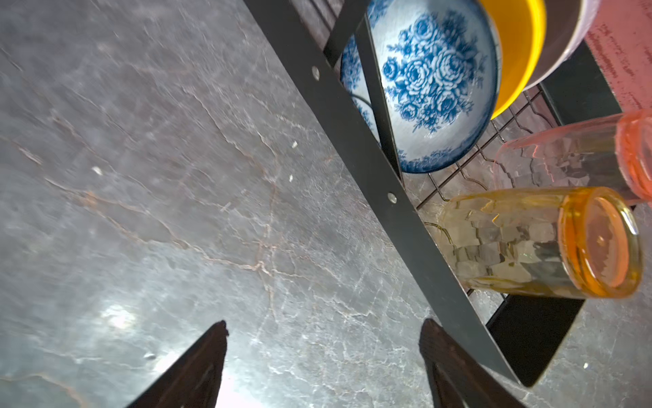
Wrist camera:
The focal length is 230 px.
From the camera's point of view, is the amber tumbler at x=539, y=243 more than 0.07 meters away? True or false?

True

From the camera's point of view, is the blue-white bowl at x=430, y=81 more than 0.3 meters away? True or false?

False

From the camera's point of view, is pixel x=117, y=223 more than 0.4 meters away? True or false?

False

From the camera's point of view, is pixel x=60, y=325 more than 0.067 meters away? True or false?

True

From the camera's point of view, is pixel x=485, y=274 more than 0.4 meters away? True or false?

False

